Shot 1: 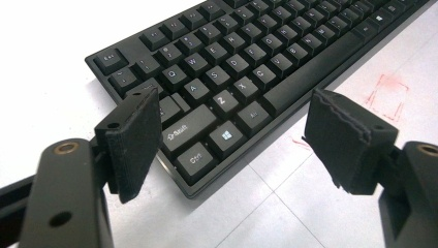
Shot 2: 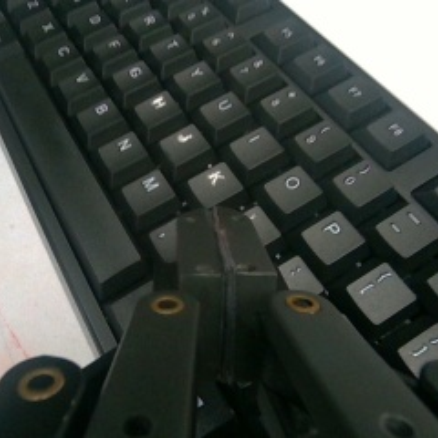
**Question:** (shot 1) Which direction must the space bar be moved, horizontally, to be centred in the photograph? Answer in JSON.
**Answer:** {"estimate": "left"}

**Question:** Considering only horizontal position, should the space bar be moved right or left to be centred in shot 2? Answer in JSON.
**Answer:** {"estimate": "right"}

